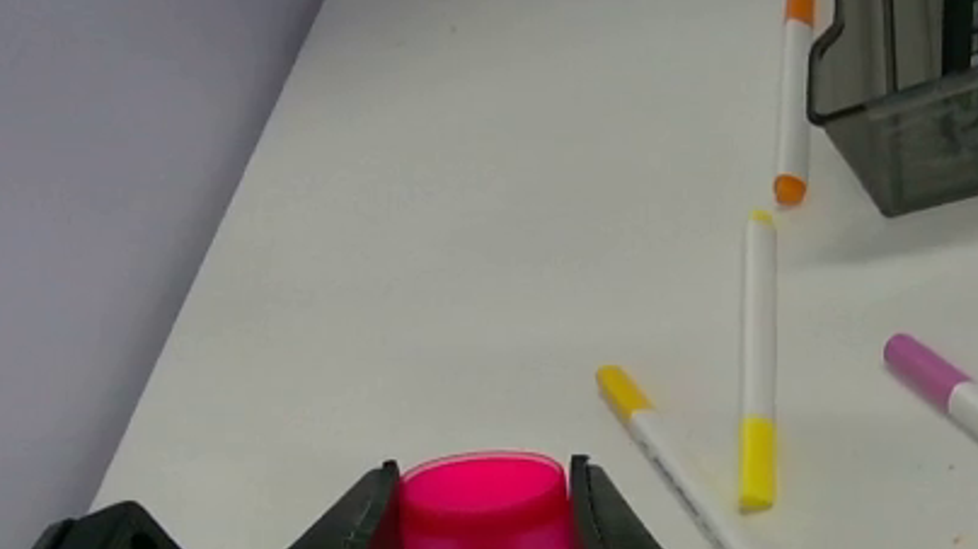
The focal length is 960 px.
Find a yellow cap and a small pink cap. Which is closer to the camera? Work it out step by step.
Yellow cap: pixel (625, 400), depth: about 37.9 cm
Small pink cap: pixel (916, 363), depth: about 31.3 cm
Comparison: 31.3 < 37.9
Closer: small pink cap
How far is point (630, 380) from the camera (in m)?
0.389
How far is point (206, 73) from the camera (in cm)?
70.0
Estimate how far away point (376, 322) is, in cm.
51.7
